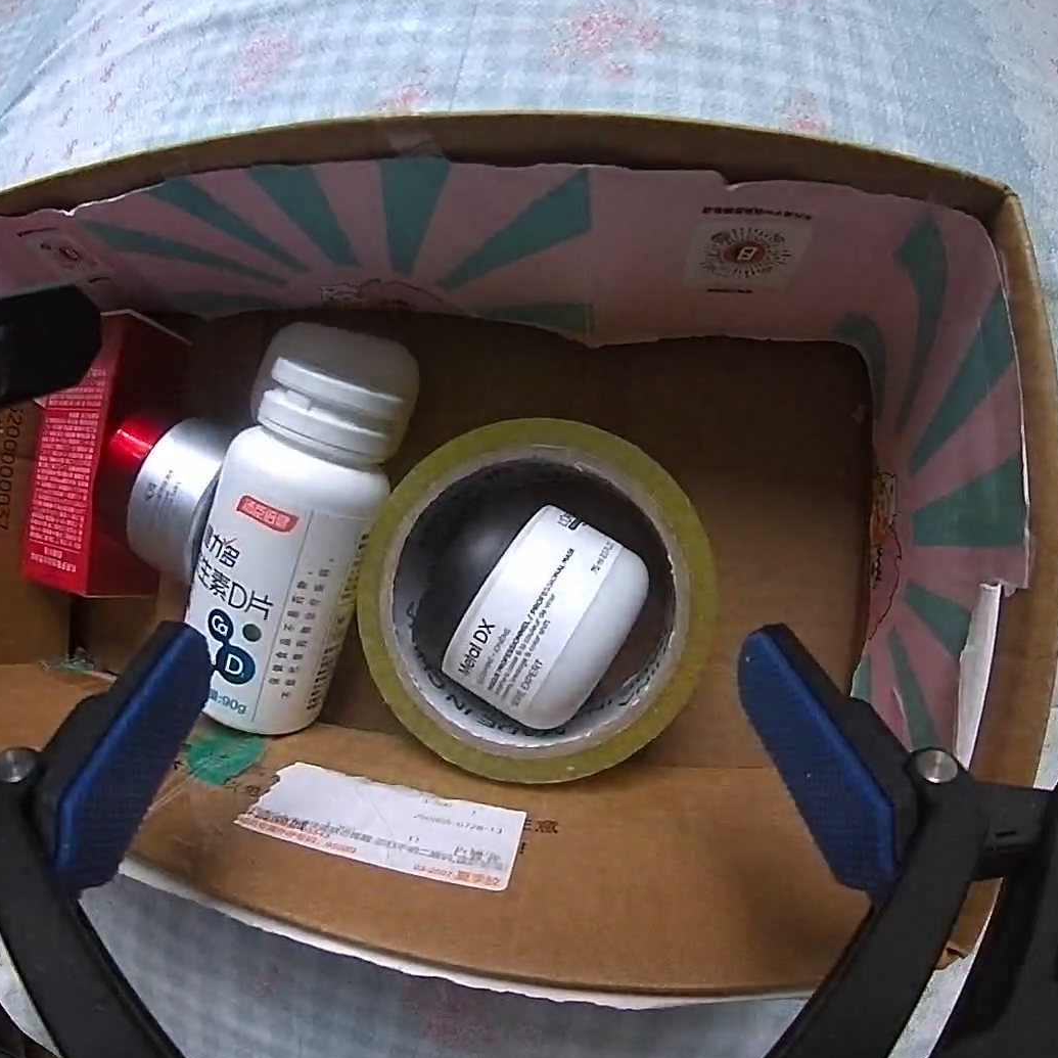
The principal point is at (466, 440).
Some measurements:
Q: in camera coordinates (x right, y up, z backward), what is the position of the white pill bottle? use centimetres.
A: (-4.5, -2.2, -15.4)
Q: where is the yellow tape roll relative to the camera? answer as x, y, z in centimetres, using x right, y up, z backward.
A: (1.7, -7.5, -15.1)
